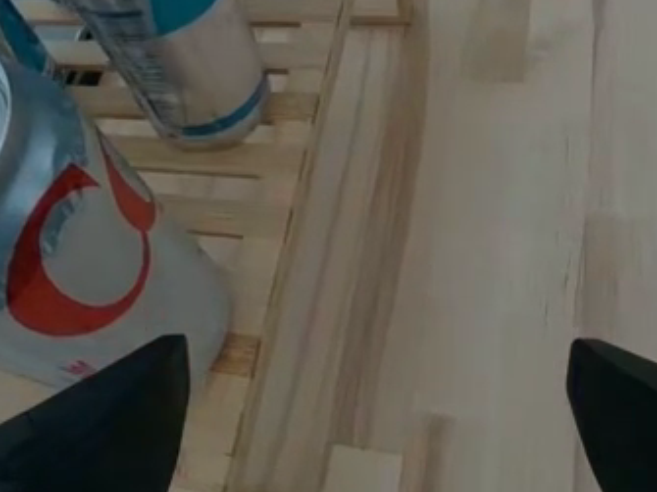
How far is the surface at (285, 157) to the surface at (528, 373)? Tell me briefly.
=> ~20.3 centimetres
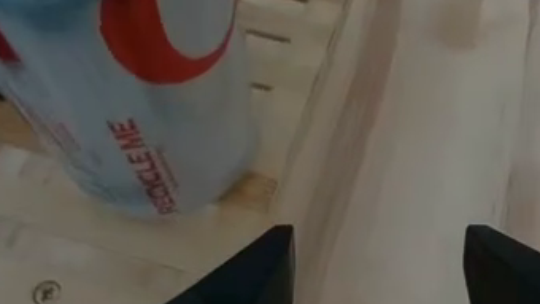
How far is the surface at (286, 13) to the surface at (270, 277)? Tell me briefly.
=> ~17.3 centimetres
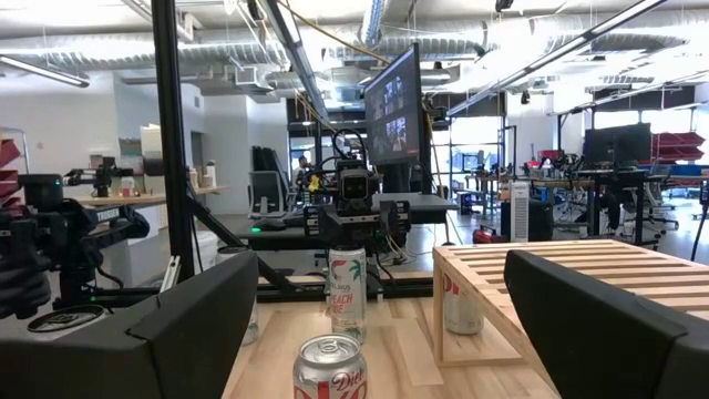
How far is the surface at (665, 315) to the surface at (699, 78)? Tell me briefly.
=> ~671.7 centimetres
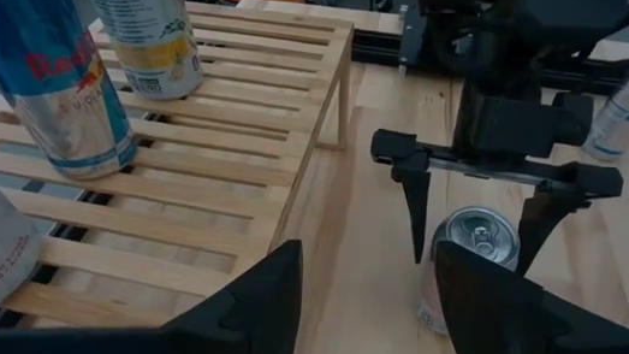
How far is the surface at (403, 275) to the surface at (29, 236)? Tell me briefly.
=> ~31.0 centimetres
